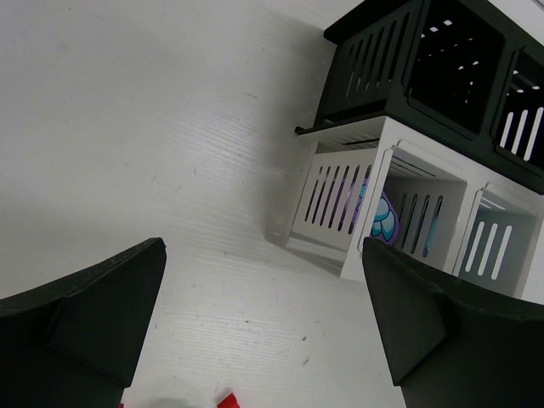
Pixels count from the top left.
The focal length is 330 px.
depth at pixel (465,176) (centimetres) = 23.9
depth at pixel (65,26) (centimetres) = 24.5
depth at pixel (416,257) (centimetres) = 26.8
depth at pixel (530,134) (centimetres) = 29.7
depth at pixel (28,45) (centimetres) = 23.8
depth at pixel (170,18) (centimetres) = 27.2
